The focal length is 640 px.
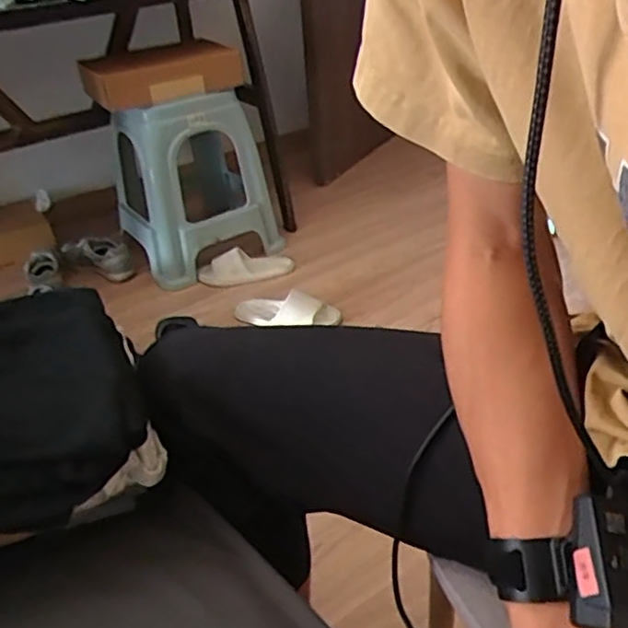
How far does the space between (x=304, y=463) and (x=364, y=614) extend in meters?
0.461

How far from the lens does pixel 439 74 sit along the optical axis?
0.359 m

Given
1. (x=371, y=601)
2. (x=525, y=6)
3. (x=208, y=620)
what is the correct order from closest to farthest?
(x=525, y=6), (x=208, y=620), (x=371, y=601)

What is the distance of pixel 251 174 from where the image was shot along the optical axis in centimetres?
167.6

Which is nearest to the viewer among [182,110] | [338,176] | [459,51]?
[459,51]

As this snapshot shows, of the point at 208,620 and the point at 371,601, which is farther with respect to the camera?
the point at 371,601

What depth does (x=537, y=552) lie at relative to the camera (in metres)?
0.374

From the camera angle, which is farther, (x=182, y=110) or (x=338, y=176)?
(x=338, y=176)

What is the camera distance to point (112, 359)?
66.1cm

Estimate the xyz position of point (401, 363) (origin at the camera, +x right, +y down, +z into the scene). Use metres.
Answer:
(0.085, 0.048, 0.622)

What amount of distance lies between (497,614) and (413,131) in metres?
0.367

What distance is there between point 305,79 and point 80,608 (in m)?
1.739

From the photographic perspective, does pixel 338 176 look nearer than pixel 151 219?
No

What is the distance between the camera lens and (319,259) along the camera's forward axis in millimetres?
1794

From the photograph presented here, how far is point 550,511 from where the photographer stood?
38.3 centimetres

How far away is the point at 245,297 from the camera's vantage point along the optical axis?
1.626m

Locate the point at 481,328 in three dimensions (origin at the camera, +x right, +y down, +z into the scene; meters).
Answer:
(0.107, 0.009, 0.407)

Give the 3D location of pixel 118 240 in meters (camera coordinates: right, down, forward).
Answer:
(-0.528, -0.197, 1.717)

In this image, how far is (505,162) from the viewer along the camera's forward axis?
35.3 centimetres

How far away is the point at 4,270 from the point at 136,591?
1.624 meters

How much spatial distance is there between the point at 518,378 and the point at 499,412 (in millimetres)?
24

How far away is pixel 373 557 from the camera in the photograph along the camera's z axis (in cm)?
100.5

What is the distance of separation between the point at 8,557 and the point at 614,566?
1.556 feet
